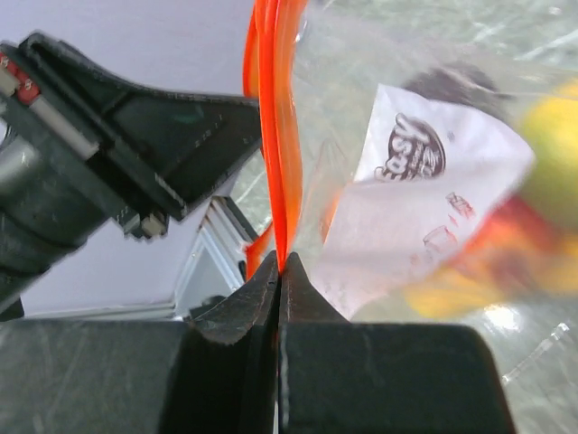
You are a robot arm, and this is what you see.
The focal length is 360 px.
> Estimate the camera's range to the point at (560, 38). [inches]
12.5
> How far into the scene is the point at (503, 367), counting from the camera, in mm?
328
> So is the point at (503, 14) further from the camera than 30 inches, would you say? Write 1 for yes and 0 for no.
0
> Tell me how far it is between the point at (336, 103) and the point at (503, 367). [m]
0.373
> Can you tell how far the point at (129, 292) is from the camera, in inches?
29.1
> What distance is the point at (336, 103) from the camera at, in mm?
503
